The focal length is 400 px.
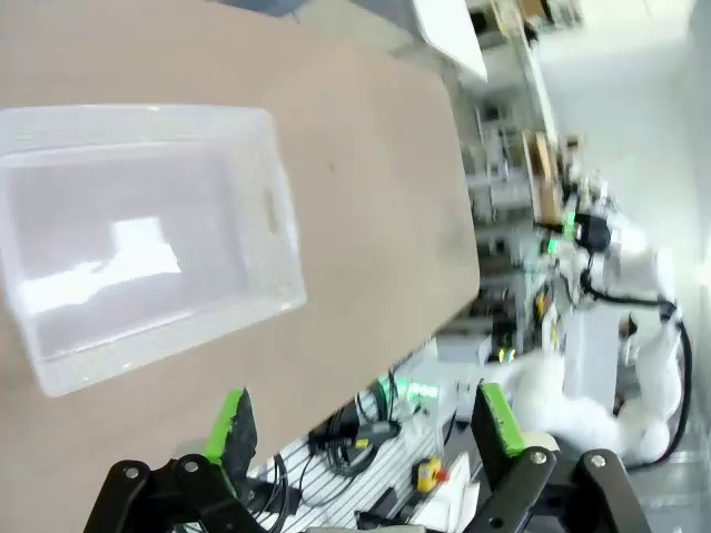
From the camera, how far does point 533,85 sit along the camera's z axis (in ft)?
10.188

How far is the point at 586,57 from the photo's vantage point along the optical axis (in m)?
3.165

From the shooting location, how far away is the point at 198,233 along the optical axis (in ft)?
1.356

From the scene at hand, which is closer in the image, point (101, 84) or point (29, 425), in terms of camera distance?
point (29, 425)

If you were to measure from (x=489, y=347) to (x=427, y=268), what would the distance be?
1329 mm

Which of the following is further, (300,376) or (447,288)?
(447,288)

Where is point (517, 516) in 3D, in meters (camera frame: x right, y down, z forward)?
(0.037, 0.056, 0.073)

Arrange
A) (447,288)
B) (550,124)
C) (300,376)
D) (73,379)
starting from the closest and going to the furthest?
(73,379)
(300,376)
(447,288)
(550,124)

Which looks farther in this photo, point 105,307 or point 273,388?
point 273,388

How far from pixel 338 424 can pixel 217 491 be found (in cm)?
72.8

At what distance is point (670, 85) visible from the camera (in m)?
2.823

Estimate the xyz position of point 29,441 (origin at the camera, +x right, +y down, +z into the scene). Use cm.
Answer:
(-28.4, 15.1, 24.3)

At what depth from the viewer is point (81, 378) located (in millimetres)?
245

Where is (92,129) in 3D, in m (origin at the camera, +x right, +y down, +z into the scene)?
(-0.229, -0.120, 0.285)

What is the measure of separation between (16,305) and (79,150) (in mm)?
170

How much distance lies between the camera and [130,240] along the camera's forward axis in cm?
34.9

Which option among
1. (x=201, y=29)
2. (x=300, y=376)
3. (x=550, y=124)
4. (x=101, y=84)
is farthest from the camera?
(x=550, y=124)

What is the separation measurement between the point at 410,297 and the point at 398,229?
130 millimetres

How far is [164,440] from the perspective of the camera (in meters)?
0.354

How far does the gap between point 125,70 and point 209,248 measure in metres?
0.218

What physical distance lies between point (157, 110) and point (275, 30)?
0.976 ft

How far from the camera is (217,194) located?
0.435 metres

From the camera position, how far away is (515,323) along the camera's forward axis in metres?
2.287
